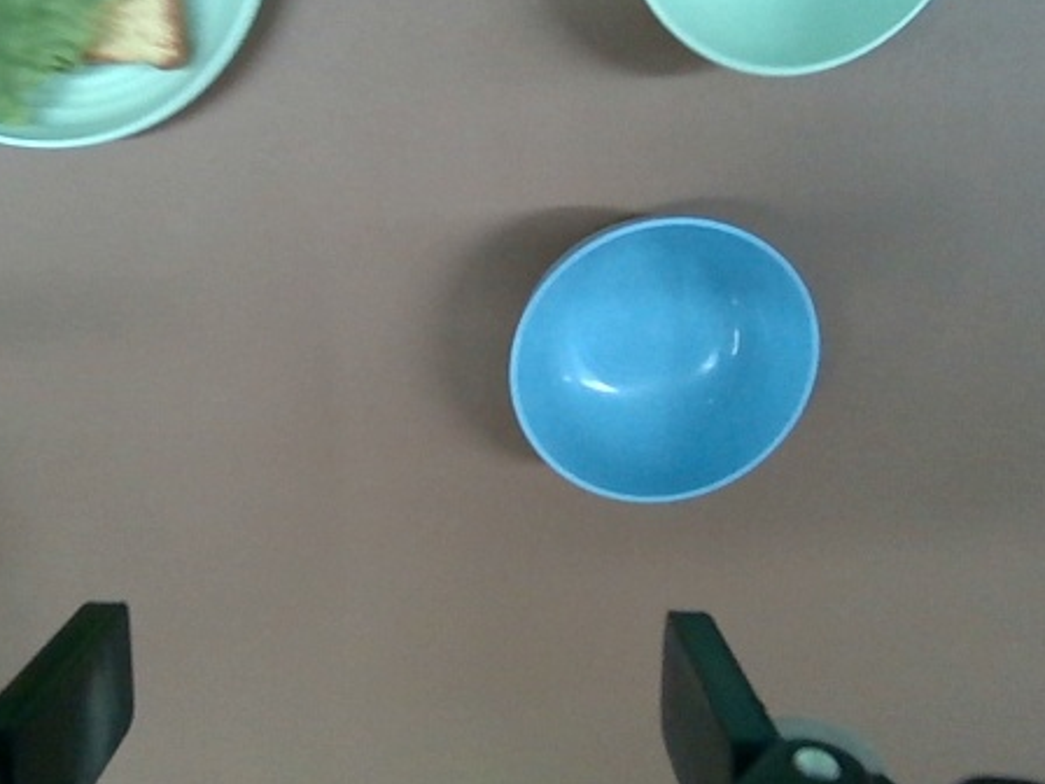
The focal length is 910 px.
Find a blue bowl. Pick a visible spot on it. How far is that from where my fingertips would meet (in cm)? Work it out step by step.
Where the fingertips would meet: pixel (398, 660), depth ≈ 16.4 cm
Blue bowl: pixel (668, 341), depth ≈ 43.5 cm
Ahead = object depth − fingertip depth = 43.5 − 16.4 = 27.1 cm
Right of the fingertips ≈ 11.3 cm
Down from the fingertips ≈ -5.1 cm
Total distance = √(ahead² + right² + down²) = √(27.1² + 11.3² + (-5.1)²) = 29.8 cm
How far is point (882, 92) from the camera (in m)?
0.41
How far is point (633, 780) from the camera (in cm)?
54.8
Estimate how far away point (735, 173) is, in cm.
42.2
